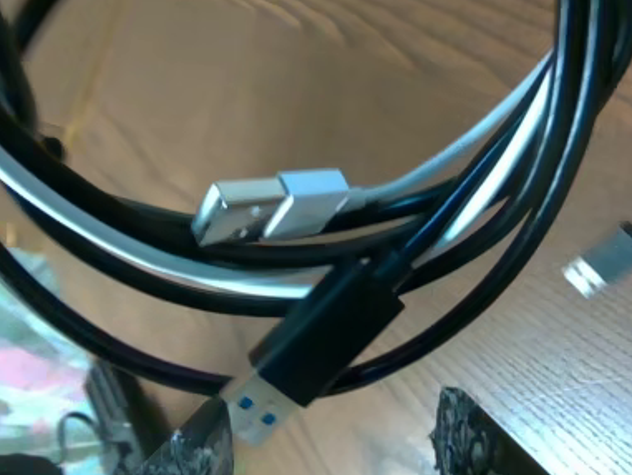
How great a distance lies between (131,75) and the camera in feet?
2.289

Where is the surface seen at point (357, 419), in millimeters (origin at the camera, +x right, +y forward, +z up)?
(26, 339, -116)

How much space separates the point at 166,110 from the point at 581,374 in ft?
1.658

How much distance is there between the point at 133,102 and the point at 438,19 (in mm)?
457

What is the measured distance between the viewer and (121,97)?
0.710 m

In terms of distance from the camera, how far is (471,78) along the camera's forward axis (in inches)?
12.47

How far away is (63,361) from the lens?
99.9 centimetres

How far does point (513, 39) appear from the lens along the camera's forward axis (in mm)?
302

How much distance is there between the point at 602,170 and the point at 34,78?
762mm

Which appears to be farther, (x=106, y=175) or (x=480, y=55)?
(x=106, y=175)

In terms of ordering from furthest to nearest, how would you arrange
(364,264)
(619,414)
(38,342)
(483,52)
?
(38,342), (483,52), (619,414), (364,264)

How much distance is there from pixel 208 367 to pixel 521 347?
11.41 inches

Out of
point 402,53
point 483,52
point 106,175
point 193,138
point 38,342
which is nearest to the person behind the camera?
point 483,52

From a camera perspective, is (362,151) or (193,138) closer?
(362,151)

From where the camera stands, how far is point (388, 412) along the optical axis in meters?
0.323

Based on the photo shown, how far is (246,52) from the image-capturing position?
0.504 m

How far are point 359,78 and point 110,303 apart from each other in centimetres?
42.1

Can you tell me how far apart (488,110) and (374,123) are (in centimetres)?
8.7

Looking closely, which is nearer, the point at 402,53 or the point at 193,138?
the point at 402,53

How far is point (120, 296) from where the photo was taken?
62.0 centimetres

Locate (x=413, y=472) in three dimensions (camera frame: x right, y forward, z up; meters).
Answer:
(0.056, 0.304, -0.134)

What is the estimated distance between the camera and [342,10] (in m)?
0.413

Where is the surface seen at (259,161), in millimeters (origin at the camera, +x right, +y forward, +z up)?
(-48, 461, 64)
